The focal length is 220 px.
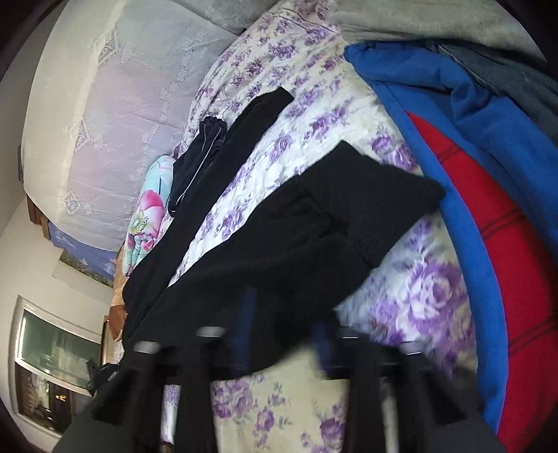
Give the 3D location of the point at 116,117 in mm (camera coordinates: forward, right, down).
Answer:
(615, -710, -523)

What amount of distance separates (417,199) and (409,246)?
2.3 centimetres

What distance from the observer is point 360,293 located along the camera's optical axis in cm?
10.1

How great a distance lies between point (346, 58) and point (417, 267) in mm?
266

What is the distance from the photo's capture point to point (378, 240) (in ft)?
0.311

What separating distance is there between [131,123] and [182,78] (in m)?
0.315

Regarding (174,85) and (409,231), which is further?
(174,85)

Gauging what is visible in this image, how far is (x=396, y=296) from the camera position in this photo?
85 millimetres

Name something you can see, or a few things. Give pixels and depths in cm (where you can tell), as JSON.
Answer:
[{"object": "pants", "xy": [314, 236], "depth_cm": 13.1}, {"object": "pale lace cover", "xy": [122, 104]}]

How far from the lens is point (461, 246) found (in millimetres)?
65

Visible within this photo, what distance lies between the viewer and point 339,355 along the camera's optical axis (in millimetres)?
70

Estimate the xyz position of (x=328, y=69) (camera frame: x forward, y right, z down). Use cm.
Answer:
(24.6, 7.3, -25.5)

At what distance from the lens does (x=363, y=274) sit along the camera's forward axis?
0.100 m

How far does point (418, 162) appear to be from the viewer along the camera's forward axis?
0.322 ft

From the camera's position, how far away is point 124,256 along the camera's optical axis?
809 mm

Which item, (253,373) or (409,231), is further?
(253,373)

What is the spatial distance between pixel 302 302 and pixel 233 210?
19.2cm

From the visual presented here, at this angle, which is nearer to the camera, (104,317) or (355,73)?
(355,73)
